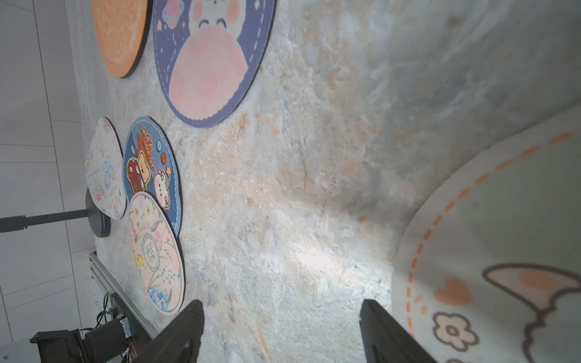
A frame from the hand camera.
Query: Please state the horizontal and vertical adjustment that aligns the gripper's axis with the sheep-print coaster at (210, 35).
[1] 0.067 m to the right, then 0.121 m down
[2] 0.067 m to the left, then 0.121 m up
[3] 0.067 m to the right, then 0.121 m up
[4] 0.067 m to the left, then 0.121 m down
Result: [2]
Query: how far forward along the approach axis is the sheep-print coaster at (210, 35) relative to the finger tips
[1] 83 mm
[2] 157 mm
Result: [2]
